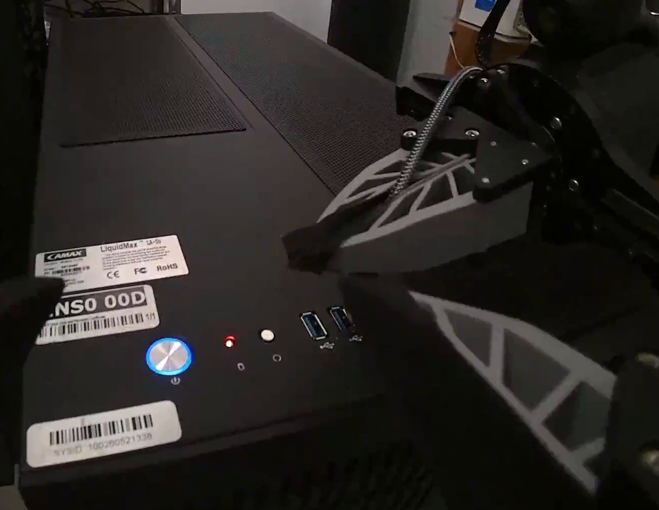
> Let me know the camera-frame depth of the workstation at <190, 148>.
32.3 centimeters.
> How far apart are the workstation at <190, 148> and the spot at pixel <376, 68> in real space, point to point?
162.9 centimeters.
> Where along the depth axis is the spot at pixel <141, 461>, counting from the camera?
15.6 centimeters.
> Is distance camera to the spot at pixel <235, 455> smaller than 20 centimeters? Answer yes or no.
Yes.
